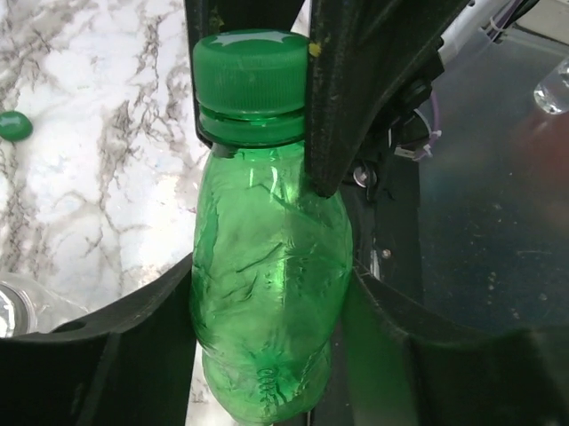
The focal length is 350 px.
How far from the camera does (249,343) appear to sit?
0.361ft

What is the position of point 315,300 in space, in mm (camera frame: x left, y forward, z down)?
(-9, 109, 26)

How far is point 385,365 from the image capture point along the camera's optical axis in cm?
7.3

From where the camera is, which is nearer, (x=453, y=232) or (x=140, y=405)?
(x=140, y=405)

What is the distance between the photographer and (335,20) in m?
0.072

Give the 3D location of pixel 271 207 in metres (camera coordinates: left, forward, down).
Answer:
(0.004, 0.094, -0.003)

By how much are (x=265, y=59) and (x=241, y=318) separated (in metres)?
0.072

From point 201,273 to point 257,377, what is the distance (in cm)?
4.4

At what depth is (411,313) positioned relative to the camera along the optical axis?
0.083m

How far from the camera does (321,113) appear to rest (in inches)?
3.21

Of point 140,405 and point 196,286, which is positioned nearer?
point 140,405

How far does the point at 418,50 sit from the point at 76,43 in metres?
0.454

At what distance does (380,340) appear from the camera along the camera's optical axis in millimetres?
76

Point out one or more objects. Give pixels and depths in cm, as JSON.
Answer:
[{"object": "loose green cap", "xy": [13, 125], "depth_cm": 34.0}]

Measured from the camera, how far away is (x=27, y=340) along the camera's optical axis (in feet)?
0.163

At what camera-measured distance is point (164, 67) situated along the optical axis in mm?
425

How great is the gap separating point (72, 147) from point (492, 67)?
63.9 centimetres
